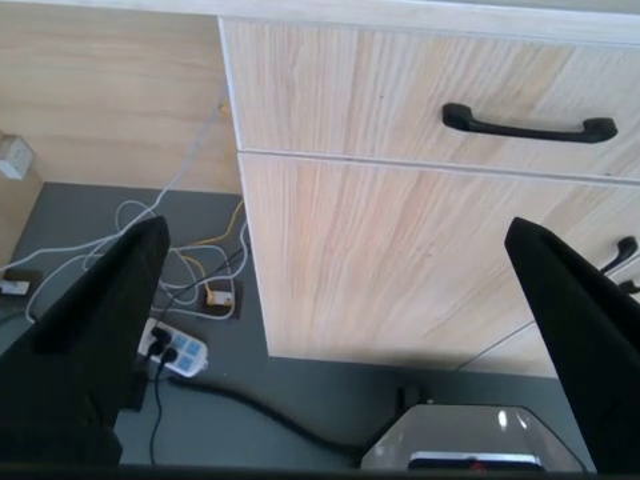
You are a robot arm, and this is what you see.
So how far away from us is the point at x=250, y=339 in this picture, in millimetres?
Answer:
1031 millimetres
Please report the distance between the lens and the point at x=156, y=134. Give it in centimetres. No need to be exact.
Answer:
100 centimetres
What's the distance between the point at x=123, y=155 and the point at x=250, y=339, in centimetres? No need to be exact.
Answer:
54 centimetres
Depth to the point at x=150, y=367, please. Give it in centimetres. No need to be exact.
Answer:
98 centimetres
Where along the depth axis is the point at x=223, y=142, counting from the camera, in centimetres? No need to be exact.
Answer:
102 centimetres
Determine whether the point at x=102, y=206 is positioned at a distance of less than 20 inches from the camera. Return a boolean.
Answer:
False
